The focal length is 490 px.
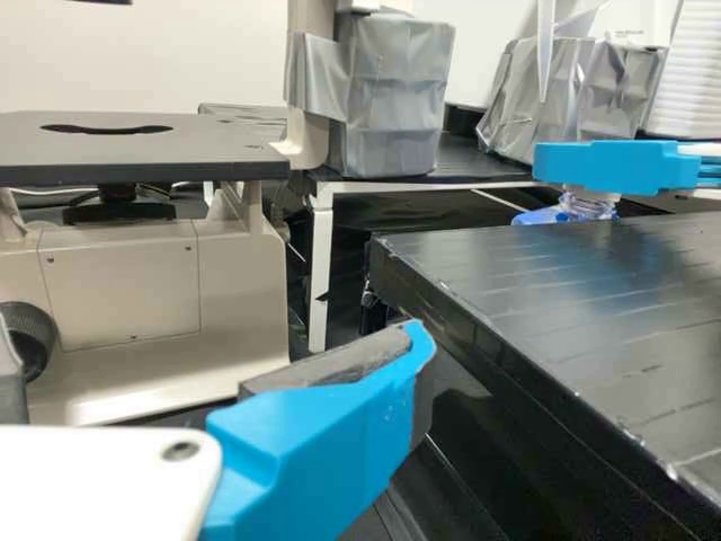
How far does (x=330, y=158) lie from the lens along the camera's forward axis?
1.225 feet

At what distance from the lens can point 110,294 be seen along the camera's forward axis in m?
0.32

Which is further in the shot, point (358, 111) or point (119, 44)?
point (119, 44)

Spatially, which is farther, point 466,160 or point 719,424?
point 466,160

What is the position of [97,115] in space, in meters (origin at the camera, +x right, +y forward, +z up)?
(-0.201, 0.380, 0.119)

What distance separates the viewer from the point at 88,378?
1.057 feet

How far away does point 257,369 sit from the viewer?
37.5cm

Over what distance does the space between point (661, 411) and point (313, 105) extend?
0.905ft

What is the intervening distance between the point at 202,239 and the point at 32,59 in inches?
28.48

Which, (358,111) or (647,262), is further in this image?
(358,111)

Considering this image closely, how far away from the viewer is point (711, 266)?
0.847ft

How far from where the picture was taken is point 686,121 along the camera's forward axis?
44.5 centimetres

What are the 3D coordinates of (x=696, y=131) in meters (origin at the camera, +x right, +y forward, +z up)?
(0.303, 0.449, 0.126)

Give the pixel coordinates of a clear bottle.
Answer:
[573,207]

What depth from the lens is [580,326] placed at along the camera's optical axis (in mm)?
185

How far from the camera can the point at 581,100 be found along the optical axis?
1.361 ft

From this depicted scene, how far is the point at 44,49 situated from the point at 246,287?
2.406 ft

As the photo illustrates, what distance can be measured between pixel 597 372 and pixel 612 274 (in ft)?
0.32
